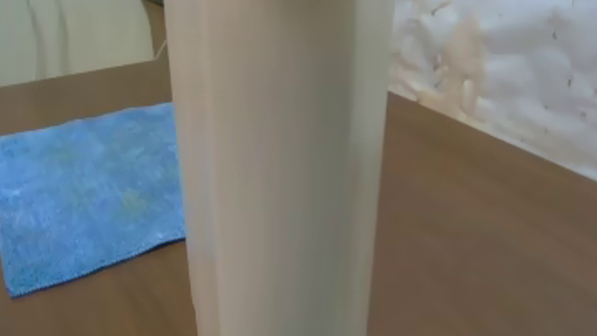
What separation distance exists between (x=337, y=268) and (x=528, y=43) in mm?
548

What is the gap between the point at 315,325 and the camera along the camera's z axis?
0.220 feet

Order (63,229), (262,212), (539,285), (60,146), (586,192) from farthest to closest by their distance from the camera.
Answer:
(60,146) → (586,192) → (63,229) → (539,285) → (262,212)

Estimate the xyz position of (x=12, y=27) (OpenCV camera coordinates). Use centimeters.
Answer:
(-81.5, -40.1, 153.4)

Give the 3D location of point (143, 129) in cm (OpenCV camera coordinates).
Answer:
(-17.6, -4.3, 61.4)

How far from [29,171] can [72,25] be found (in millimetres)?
1295

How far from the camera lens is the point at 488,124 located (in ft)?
1.996

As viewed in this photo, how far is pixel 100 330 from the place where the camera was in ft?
1.112

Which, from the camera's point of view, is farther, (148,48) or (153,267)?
(148,48)

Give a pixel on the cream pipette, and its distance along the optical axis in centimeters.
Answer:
(274, 192), 6.0 centimeters

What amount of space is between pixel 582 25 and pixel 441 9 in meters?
0.169

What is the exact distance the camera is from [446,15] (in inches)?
24.71

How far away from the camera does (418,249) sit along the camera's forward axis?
16.46 inches

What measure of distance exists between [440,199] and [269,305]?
0.438 metres

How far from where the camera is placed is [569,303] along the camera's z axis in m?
0.362

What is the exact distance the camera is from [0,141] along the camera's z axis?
59.2 centimetres

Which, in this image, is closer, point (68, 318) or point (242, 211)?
point (242, 211)

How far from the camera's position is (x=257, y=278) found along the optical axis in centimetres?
6.4
